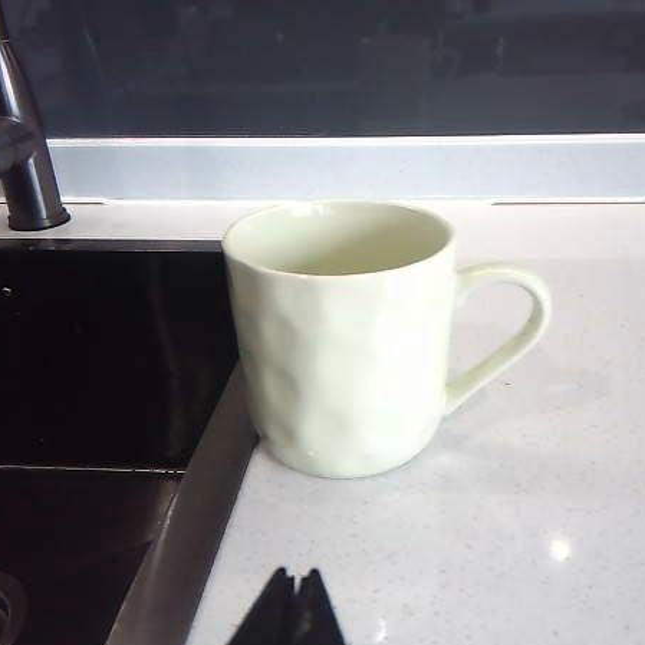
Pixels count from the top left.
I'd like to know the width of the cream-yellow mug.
12.7 cm
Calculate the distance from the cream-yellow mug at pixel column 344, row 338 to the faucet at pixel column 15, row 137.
40.6 cm
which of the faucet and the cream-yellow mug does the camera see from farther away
The faucet
